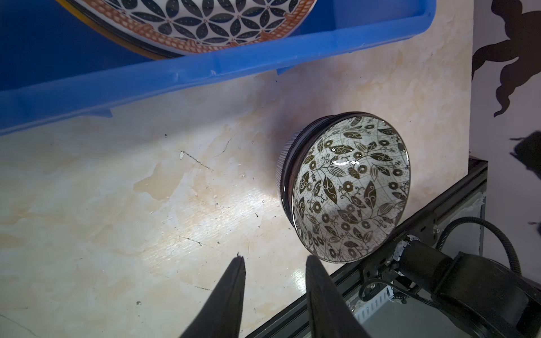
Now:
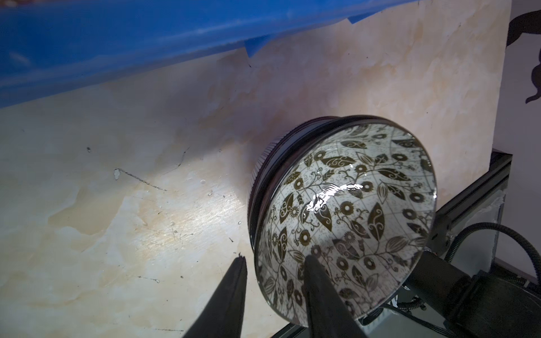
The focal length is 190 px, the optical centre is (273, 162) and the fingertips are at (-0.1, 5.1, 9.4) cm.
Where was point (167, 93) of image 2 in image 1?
[220, 99]
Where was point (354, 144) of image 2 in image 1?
[352, 135]
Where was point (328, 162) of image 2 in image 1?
[334, 150]
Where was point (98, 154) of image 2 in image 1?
[171, 139]
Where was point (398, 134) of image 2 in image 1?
[381, 124]
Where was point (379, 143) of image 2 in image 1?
[369, 132]
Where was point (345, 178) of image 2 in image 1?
[346, 162]
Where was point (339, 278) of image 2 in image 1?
[344, 235]
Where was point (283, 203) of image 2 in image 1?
[302, 178]
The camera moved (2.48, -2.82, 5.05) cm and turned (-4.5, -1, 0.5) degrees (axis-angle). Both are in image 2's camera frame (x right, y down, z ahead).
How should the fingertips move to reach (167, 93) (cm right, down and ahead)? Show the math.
In image 1: (220, 99)
Lens distortion: small
Without the rotation = (220, 99) rotated by (4.5, 1, -0.5) degrees = (221, 83)
Parallax in x = 221 − 167 = 54 px
Pixels from centre = 221 − 273 = -52 px
Depth = (focal length × move right − pixels from centre × move ahead) ÷ parallax = (190 × 2.48 − (-52) × 5.05) ÷ 54 = (471.2 − (-262.6)) ÷ 54 = 733.8 ÷ 54 = 13.6 cm
Right of the camera ≈ -7.6 cm
Down from the camera ≈ -4.6 cm
Offset = (right, down, depth) − fingertips = (-7.6, -4.6, 13.6) − (-0.1, 5.1, 9.4) = (-7.5, -9.7, 4.2) cm
Is that point where the fingertips would close? no
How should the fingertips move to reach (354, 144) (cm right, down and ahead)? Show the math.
In image 1: (352, 135)
Lens distortion: small
Without the rotation = (352, 135) rotated by (4.5, 1, -0.5) degrees = (357, 119)
Parallax in y = 119 − 144 = -25 px
Pixels from centre = 119 − 162 = -43 px
Depth = (focal length × move down − pixels from centre × move ahead) ÷ parallax = (190 × (-2.82) − (-43) × 5.05) ÷ (-25) = (-535.8 − (-217.15)) ÷ (-25) = -318.65 ÷ (-25) = 12.7 cm
Right of the camera = (x − centre x) × depth ÷ focal length = (354 − 273) × 12.7 ÷ 190 = 5.4 cm
Down from the camera = (y − centre y) × depth ÷ focal length = (144 − 162) × 12.7 ÷ 190 = -1.2 cm
Offset = (right, down, depth) − fingertips = (5.4, -1.2, 12.7) − (-0.1, 5.1, 9.4) = (5.5, -6.3, 3.3) cm
Is that point where the fingertips would close? no
